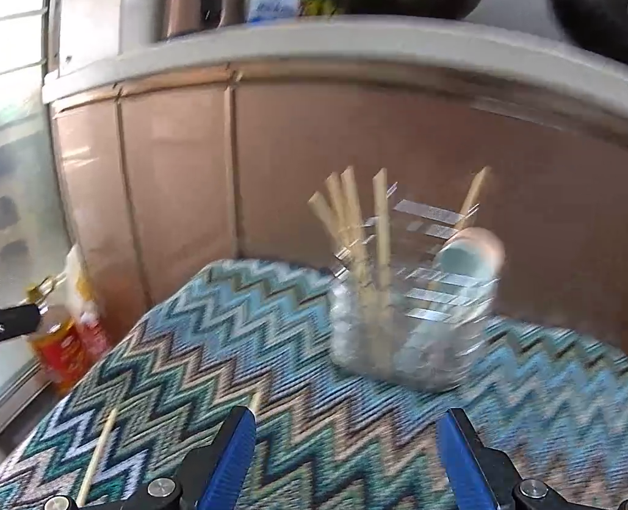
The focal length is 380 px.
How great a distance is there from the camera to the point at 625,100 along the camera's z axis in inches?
10.33

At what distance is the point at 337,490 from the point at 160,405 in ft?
0.60

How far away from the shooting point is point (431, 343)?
0.31 metres

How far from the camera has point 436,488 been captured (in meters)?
0.23

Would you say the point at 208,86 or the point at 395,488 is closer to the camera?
the point at 395,488

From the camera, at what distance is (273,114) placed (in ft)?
1.51

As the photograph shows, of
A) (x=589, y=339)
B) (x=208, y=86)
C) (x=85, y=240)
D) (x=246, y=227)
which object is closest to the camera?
(x=589, y=339)

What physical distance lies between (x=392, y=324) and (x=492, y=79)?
0.27 meters

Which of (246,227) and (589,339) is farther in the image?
(246,227)

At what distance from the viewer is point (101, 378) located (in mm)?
339

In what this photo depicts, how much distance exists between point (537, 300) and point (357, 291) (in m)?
0.26

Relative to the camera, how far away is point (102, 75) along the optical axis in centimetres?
54.5

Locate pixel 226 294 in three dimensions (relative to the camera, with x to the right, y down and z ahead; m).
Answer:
(-0.114, 0.049, 0.477)

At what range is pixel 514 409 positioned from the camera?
0.959 feet

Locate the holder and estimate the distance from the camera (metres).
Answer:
(405, 322), 0.310 metres

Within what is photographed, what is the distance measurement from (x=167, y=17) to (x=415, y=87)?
0.45 m

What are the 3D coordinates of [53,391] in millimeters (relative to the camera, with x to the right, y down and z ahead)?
(-802, 366, 884)

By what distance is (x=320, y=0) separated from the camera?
74.8 centimetres
